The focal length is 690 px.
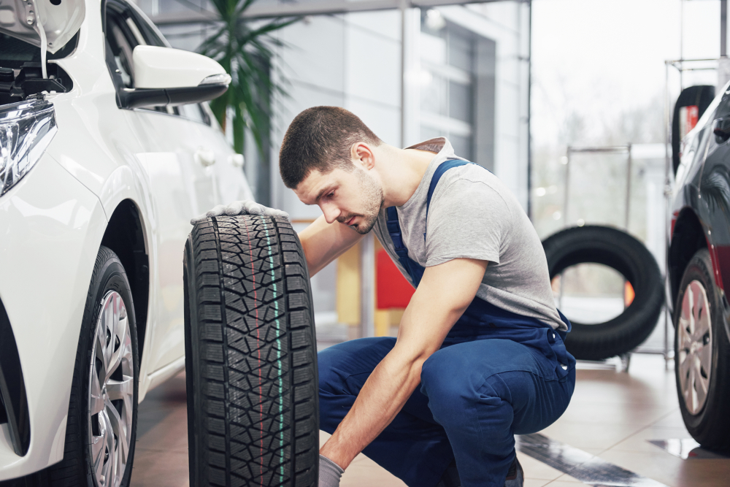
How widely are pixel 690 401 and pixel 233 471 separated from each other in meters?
1.70

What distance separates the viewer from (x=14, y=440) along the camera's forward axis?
107 cm

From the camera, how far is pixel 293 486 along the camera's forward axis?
3.83 feet

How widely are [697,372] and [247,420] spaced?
1.64 m

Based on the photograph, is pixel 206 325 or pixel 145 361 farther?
pixel 145 361

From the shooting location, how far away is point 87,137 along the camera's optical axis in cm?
133

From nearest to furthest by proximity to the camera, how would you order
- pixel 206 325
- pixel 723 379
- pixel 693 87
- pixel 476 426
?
pixel 206 325 → pixel 476 426 → pixel 723 379 → pixel 693 87

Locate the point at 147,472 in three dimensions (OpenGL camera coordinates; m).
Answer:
(-0.61, -0.64, -1.94)

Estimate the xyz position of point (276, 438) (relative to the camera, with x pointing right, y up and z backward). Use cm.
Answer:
(-15, -32, -115)

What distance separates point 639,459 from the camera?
2.12 m

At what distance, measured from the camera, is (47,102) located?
125 centimetres

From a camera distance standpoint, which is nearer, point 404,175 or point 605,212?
point 404,175

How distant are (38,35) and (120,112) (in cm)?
24

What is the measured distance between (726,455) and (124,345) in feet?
5.94

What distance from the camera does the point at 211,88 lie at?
183cm

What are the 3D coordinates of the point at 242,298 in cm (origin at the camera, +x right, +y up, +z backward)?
(-21, -10, -120)

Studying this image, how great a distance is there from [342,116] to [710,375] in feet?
4.55

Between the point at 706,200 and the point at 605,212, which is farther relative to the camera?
the point at 605,212

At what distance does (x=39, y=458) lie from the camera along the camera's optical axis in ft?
3.58

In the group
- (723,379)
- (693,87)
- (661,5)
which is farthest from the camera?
(661,5)

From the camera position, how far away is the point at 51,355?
43.6 inches

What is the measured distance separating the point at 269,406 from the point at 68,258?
41 cm

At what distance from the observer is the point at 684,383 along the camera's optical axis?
7.66 ft
